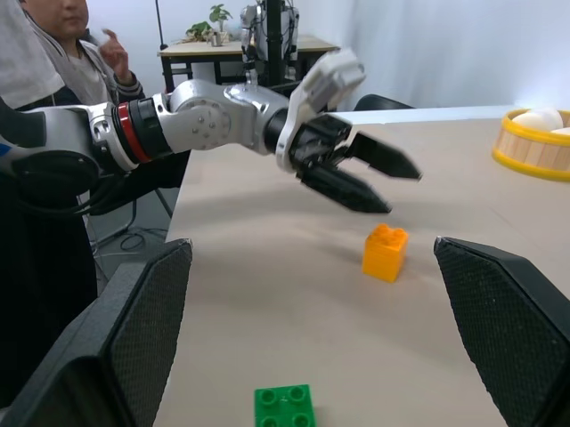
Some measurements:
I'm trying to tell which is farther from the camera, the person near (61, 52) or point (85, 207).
The person near (61, 52).
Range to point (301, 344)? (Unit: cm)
25.5 centimetres.
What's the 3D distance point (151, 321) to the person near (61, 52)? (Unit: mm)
1180 millimetres.
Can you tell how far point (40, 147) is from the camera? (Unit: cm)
28.5 centimetres.
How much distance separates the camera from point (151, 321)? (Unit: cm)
7.1 centimetres.
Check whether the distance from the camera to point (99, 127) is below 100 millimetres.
Nope.
